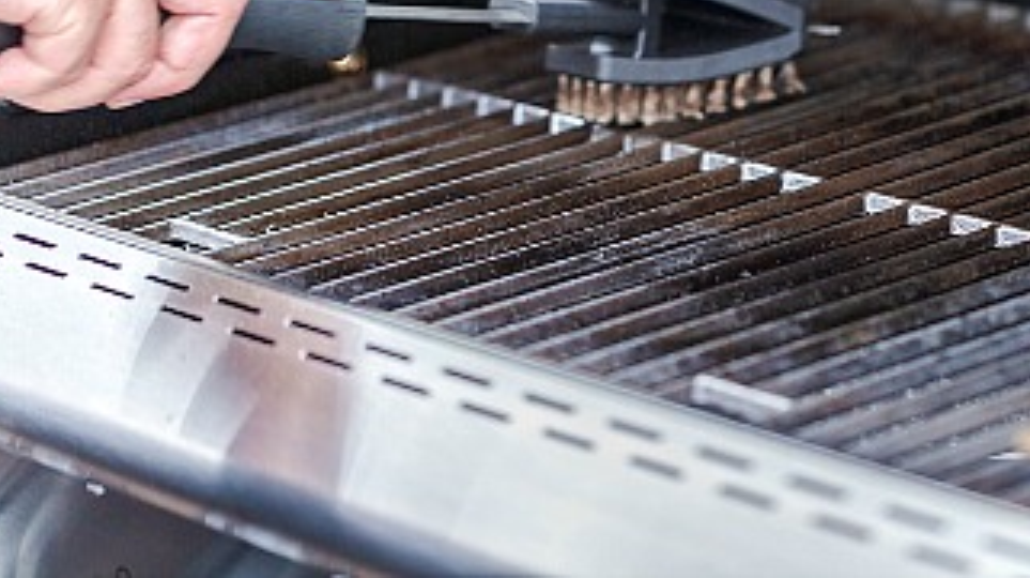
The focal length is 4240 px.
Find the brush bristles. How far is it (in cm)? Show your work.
Location: (675, 97)
Edge pixels: (556, 107), (803, 85)
Size in pixels = √((803 - 556)² + (107 - 85)²) = 248 px
True size ≈ 9.6 cm
Distance = focal length × true size / size in pixels = 4240 × 9.6 / 248 = 164.1 cm
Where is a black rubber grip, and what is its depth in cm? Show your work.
Location: (303, 24)
Edge pixels: (235, 27), (364, 24)
Size in pixels = √((364 - 235)² + (27 - 24)²) = 129 px
True size ≈ 4.5 cm
Distance = focal length × true size / size in pixels = 4240 × 4.5 / 129 = 147.9 cm
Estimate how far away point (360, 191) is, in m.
1.551
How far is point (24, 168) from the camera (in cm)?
157.5
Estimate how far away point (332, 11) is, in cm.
149.7
